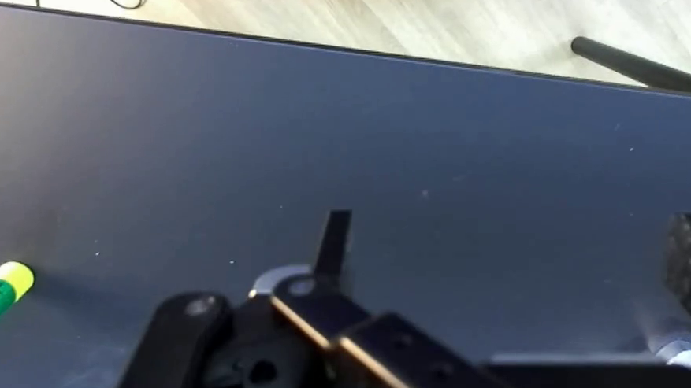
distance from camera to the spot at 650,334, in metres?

~0.581 m

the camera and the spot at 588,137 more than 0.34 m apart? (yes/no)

yes

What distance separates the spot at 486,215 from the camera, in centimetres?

~53.4 cm

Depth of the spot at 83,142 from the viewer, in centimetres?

~52.0 cm

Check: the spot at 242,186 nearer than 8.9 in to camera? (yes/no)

no

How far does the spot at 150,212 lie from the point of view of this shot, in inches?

~21.4 in

